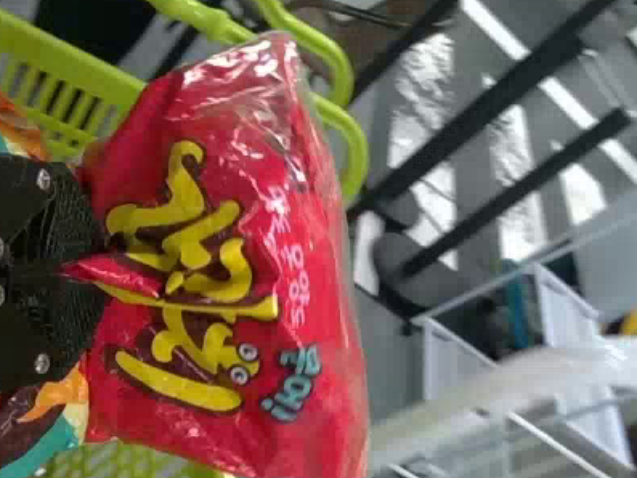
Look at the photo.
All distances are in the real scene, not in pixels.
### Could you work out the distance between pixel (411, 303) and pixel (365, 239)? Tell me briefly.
Estimated: 0.9 ft.

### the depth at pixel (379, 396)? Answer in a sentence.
Its depth is about 6.0 ft.

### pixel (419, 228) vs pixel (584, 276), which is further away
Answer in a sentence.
Pixel (419, 228) is further.

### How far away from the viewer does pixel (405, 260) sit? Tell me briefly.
7.4 ft.

